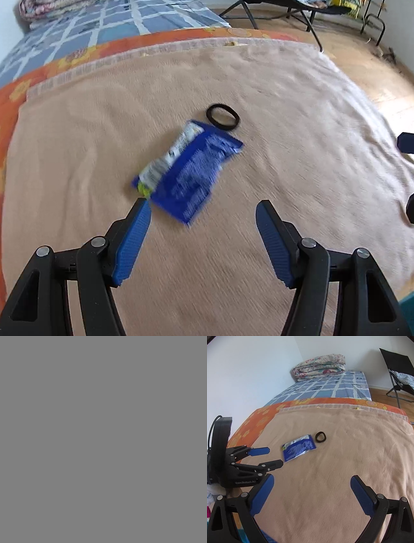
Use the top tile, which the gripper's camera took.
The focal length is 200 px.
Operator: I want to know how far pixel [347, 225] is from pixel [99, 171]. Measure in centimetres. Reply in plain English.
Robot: Best guess: 27.4 centimetres.
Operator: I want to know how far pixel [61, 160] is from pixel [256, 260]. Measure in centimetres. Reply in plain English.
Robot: Best guess: 23.4 centimetres.
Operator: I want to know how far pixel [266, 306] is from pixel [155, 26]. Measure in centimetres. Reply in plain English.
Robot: Best guess: 64.0 centimetres.
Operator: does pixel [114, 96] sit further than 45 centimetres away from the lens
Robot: no
